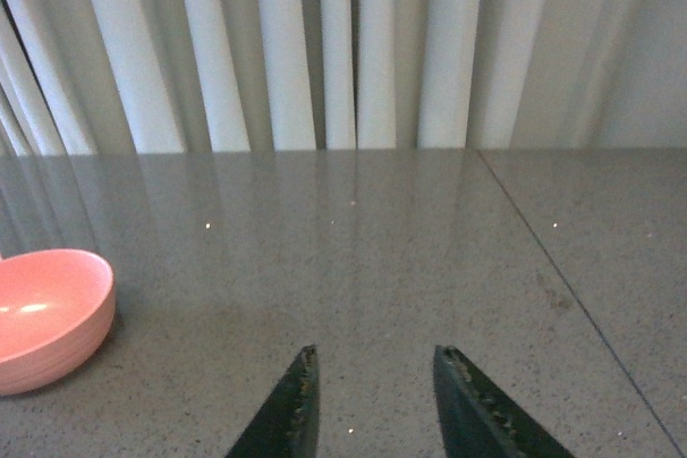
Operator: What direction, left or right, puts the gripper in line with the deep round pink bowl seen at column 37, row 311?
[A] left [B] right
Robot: A
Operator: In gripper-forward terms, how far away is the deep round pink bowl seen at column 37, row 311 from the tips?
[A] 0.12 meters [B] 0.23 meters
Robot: B
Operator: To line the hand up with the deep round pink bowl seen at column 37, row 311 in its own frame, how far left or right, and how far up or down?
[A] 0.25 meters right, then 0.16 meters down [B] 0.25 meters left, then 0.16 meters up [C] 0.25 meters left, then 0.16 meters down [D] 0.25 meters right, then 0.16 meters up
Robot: C
